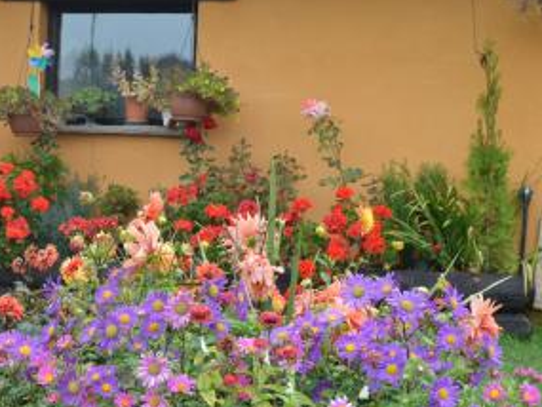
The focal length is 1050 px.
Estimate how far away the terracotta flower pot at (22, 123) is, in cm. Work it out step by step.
Edges: (8, 125), (41, 125)
Real size ≈ 20.8 cm
Size in pixels = 41 - 8 = 33 px
Distance = focal length · real size / size in pixels = 1050 · 20.8 / 33 = 661.8 cm
